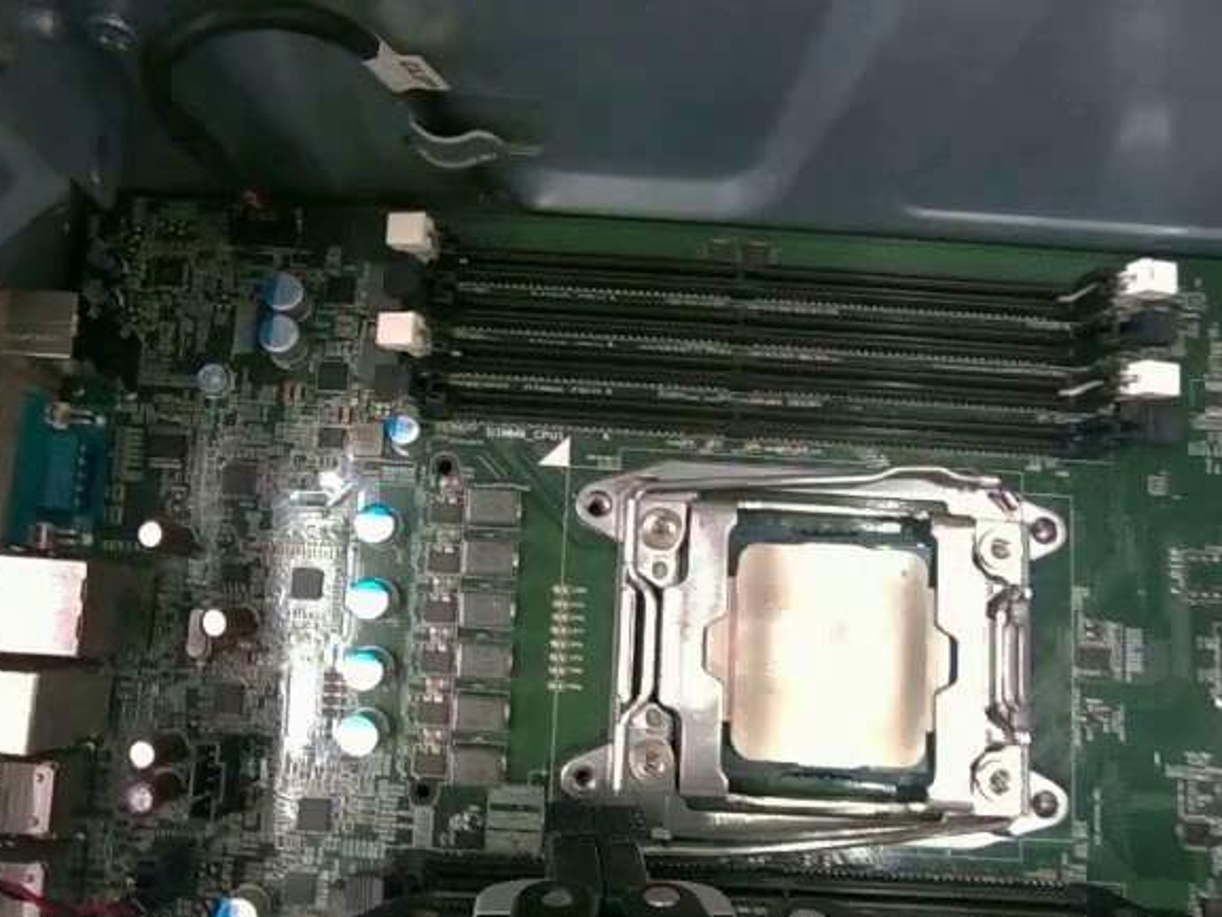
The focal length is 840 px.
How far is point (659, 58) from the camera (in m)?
0.139
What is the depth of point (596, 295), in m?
0.181
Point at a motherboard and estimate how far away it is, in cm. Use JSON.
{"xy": [291, 382], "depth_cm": 17.9}
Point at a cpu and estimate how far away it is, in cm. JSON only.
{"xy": [833, 646], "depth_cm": 16.7}
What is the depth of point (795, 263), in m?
0.183
